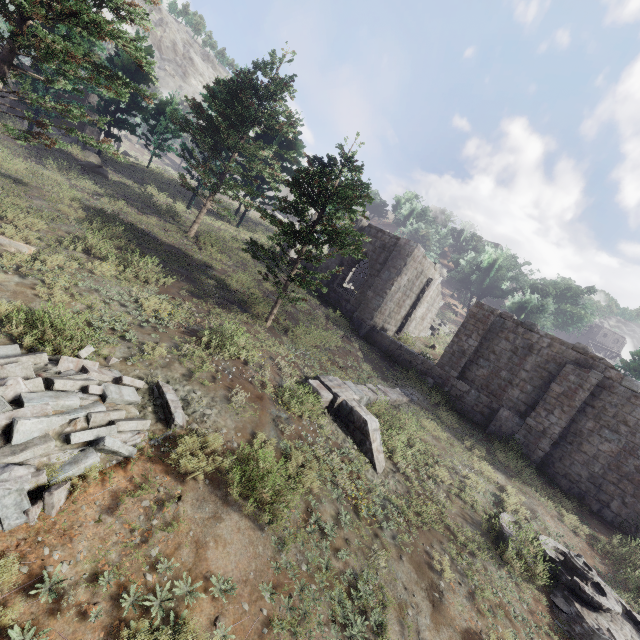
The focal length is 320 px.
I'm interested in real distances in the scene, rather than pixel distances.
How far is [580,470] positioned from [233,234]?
26384mm

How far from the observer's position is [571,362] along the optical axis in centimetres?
1498

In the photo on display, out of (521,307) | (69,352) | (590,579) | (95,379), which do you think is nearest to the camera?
(95,379)

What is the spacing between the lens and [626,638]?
306 inches

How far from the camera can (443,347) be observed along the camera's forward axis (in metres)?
29.4

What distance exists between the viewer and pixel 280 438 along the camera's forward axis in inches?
315

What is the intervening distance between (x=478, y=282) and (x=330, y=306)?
39967 mm

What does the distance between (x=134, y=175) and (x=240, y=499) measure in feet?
104

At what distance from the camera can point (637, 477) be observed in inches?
510

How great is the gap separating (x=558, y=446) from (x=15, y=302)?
2008 centimetres

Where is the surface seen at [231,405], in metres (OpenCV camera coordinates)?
(-2.18, 2.10, 7.87)

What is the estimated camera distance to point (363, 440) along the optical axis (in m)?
9.89

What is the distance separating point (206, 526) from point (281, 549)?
1427 mm

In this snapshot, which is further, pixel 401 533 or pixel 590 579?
pixel 590 579

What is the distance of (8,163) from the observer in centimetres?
1377

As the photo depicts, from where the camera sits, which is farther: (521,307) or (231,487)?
(521,307)

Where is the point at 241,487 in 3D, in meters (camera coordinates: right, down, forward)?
(-1.52, 3.25, 6.21)

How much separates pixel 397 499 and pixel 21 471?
26.2 ft

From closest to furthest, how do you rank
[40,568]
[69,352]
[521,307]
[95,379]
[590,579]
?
1. [40,568]
2. [95,379]
3. [69,352]
4. [590,579]
5. [521,307]

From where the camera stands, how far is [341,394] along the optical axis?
35.2ft

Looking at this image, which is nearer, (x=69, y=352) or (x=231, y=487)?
(x=231, y=487)

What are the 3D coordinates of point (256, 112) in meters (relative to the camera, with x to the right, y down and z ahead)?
(-3.70, -12.09, 18.64)

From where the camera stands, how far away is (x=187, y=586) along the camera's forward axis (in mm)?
4438
